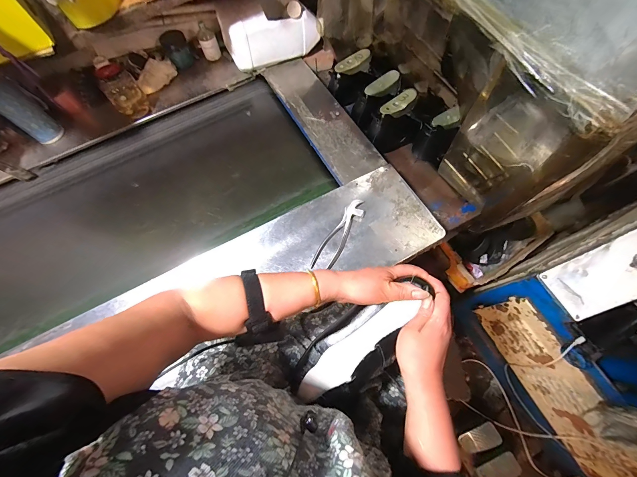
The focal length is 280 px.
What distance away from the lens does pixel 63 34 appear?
1.854 ft

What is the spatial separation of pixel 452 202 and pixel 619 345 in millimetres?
580

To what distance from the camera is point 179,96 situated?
849 millimetres

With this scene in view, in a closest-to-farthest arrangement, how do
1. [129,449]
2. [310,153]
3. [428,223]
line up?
[129,449]
[428,223]
[310,153]

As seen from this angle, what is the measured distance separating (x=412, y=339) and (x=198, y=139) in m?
0.734

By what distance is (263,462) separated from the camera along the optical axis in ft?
0.677

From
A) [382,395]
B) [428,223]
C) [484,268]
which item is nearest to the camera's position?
[382,395]

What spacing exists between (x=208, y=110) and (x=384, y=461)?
35.05 inches

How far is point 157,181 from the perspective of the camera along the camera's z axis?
0.719 metres

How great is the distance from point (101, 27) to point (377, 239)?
2.397ft

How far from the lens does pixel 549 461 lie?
1.050 metres

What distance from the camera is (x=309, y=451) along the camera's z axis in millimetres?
254

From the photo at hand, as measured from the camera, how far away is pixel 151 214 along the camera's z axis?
69.9cm

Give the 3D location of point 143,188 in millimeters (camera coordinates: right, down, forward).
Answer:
(-458, -131, 733)

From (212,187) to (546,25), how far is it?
683 millimetres

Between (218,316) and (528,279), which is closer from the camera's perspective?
(218,316)

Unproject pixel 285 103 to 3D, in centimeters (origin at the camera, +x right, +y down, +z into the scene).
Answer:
(-9.3, -38.6, 80.0)

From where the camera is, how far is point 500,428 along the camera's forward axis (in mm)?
1036

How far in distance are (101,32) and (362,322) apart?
77.8 cm

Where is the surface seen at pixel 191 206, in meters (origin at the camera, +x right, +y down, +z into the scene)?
(-0.315, -0.080, 0.695)

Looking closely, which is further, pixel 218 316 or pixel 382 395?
pixel 382 395

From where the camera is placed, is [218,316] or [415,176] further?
[415,176]

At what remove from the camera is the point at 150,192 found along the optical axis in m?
0.721
